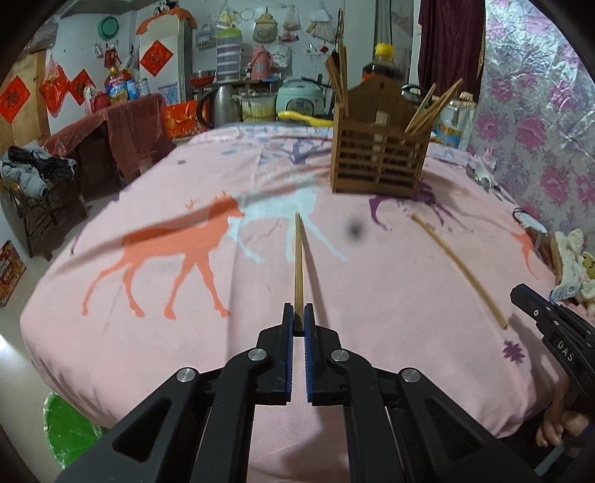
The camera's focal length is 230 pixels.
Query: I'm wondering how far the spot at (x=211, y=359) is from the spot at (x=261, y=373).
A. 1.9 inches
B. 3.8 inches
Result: B.
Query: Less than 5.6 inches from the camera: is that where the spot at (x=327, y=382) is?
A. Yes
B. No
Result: A.
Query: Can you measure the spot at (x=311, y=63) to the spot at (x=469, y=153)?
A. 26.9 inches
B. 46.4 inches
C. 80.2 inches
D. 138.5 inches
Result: C.
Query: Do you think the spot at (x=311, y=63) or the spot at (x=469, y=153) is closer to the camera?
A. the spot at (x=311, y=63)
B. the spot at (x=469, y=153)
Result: B.
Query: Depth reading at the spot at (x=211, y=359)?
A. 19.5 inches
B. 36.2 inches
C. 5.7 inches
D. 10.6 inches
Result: C.
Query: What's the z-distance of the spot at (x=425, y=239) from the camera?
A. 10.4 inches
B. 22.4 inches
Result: A.
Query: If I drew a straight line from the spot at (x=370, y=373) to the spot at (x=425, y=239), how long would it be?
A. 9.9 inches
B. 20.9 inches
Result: A.
